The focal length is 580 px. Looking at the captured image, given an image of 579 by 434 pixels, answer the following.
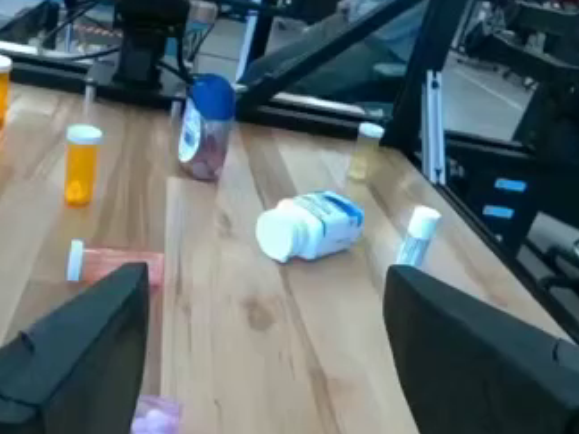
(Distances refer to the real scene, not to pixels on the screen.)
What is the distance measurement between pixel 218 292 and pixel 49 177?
200 millimetres

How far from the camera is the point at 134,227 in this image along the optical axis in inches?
17.88

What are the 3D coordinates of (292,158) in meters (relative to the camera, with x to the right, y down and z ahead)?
(0.001, -0.069, 0.681)

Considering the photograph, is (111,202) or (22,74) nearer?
(111,202)

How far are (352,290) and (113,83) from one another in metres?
0.421

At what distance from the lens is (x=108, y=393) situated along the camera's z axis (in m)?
0.077

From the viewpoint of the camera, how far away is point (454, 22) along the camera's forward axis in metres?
0.746

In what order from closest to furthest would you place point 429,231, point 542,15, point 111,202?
point 429,231, point 111,202, point 542,15

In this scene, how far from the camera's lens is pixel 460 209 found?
668mm

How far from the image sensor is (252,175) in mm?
603

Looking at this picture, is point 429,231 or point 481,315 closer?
point 481,315

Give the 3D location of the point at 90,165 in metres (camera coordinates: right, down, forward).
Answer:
(-0.161, -0.042, 0.450)

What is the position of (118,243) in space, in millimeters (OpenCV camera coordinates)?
(-129, 20, 427)

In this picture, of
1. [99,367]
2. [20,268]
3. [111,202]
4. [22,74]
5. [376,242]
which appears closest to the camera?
[99,367]

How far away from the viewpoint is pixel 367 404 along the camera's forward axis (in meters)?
0.351

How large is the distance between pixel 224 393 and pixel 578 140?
742 mm

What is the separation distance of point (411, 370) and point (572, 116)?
2.850ft

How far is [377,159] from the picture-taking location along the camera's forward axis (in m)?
0.752

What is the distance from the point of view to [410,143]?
31.89 inches

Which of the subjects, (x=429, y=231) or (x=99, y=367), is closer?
(x=99, y=367)

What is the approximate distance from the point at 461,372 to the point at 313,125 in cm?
71.4

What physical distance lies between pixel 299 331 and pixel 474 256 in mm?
246

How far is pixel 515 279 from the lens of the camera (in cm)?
54.7
